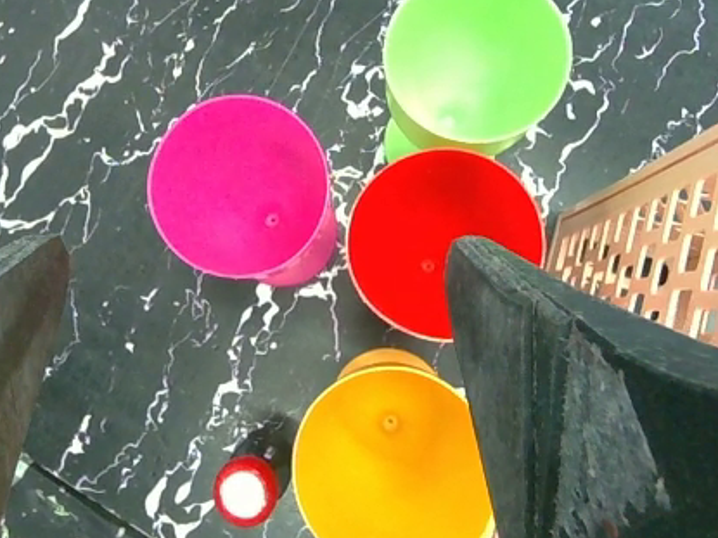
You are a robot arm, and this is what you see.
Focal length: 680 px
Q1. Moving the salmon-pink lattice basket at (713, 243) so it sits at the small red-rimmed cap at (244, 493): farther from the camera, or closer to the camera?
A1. farther

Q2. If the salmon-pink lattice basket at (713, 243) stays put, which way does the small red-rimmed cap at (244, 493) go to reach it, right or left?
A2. right

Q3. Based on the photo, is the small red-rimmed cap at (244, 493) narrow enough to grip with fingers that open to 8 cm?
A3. yes

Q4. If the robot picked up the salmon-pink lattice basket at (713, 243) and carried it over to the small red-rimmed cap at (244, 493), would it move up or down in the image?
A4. down

